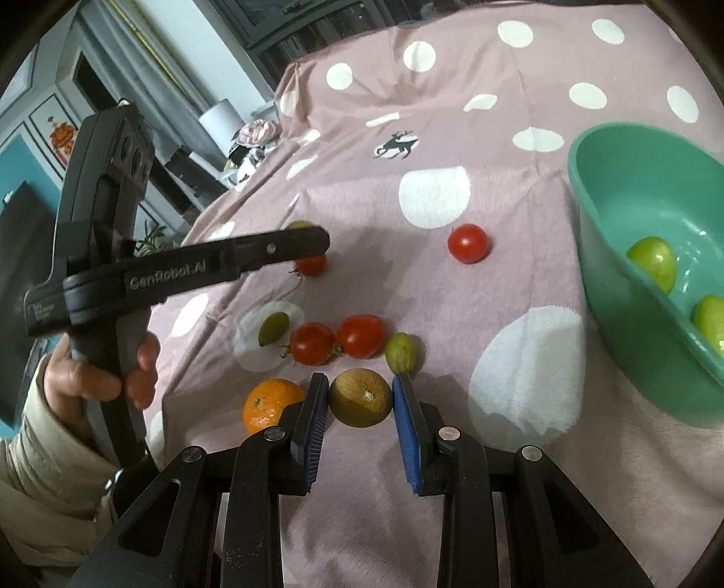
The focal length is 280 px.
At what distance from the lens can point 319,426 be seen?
0.092 meters

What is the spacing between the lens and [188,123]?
3.349ft

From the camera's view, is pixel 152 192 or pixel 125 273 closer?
pixel 125 273

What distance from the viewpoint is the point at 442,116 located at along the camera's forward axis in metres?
0.370

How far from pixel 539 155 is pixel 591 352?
234mm

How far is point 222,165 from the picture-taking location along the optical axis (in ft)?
3.980

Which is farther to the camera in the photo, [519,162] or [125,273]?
[519,162]

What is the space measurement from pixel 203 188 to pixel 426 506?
154.9 cm

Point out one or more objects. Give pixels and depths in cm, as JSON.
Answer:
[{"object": "brownish-green fruit", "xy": [360, 397], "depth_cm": 10.9}]

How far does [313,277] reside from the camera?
253 mm

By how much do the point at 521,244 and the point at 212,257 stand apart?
17.4cm

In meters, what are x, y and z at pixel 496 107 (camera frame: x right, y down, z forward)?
(0.216, -0.320, 0.317)

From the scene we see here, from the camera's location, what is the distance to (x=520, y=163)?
0.228 metres

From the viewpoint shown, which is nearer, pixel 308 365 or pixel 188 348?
pixel 308 365

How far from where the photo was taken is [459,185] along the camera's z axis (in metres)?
0.211

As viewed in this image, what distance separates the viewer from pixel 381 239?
0.800 feet

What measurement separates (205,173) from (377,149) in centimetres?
121.5

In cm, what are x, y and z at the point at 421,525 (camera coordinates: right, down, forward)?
(2.6, 9.2, 9.1)
